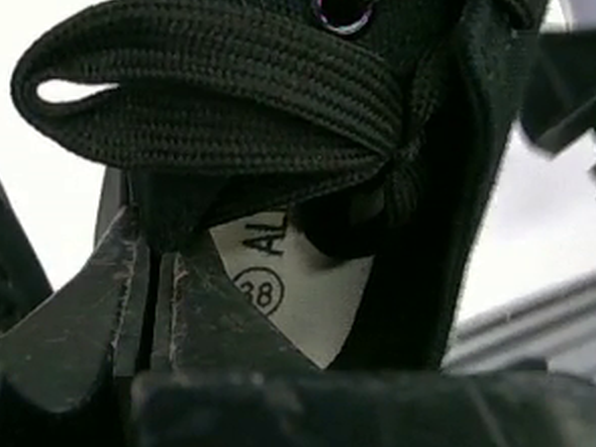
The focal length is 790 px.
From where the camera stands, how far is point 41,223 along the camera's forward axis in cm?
49.4

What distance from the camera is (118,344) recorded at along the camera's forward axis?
84 mm

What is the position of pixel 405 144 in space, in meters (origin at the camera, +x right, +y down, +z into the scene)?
(0.016, -0.012, 0.120)

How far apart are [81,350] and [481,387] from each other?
5.5 cm

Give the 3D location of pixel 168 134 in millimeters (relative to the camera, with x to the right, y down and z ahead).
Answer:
(-18, -12, 108)

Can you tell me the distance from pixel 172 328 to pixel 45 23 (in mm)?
464

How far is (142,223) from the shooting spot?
12.2 cm

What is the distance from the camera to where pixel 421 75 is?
117 millimetres

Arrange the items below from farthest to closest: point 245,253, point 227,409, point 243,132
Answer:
point 245,253 > point 243,132 > point 227,409

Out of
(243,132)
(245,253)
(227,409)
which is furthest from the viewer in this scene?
(245,253)

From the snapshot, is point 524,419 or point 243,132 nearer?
point 524,419

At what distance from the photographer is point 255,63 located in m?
0.104

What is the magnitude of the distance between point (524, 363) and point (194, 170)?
2.032 ft

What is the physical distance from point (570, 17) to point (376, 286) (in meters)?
0.714

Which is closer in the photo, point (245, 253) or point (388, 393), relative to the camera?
point (388, 393)

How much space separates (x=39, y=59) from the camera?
0.101 meters

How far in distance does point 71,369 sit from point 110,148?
0.130 ft

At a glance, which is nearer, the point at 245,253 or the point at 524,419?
the point at 524,419

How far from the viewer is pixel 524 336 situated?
69.5 centimetres

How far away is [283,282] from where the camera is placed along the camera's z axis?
0.464 feet

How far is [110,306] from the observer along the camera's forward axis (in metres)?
0.095

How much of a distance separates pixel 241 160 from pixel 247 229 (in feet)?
0.089

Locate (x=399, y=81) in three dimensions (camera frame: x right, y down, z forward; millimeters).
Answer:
(15, -21, 118)
